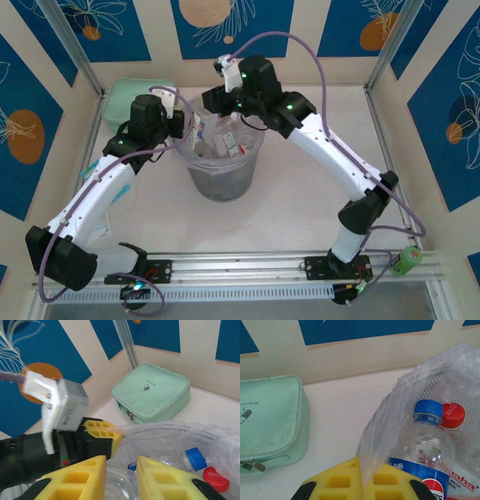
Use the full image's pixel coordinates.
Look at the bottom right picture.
Between the surface at 425,379 and the mint-green pouch at 268,417, the lens is nearest to the surface at 425,379.
Along the camera's viewing axis, the blue-capped bottle at 425,451 is 14 cm out.
Measured from the camera, the surface at 429,325 is 49 cm away.
The surface at 276,474 sits 35 cm from the camera.
